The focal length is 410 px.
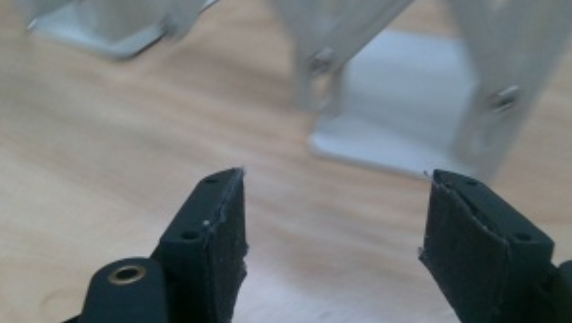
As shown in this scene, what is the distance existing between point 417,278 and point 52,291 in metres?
0.139

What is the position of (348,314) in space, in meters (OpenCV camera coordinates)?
(0.023, 0.056, 0.147)

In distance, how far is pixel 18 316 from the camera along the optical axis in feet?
0.484

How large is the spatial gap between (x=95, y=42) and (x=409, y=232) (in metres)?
0.236

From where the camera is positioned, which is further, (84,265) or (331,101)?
(331,101)

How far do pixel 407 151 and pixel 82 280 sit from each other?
15.8 cm

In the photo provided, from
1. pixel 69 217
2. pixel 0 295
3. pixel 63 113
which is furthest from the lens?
pixel 63 113

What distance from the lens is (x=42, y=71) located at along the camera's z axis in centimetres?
26.2

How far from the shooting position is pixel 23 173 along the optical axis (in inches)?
7.81

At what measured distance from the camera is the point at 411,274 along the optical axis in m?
0.159

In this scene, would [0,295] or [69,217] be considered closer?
[0,295]

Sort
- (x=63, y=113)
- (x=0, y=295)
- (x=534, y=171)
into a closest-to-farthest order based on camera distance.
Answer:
(x=0, y=295) → (x=534, y=171) → (x=63, y=113)

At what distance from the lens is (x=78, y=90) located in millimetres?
247

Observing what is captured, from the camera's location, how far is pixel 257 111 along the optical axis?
0.234m

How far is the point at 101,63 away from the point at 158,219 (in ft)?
0.454

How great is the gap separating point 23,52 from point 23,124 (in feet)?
0.259

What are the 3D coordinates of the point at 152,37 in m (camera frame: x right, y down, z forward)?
(-0.090, -0.085, 0.292)

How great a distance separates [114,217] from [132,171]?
28 mm

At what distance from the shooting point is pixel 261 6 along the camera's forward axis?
1.078ft

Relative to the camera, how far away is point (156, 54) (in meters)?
0.276

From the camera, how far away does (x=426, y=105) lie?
0.239 metres

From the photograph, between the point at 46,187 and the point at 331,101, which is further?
the point at 331,101

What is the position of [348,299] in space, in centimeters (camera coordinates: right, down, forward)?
(2.4, 5.2, 15.1)
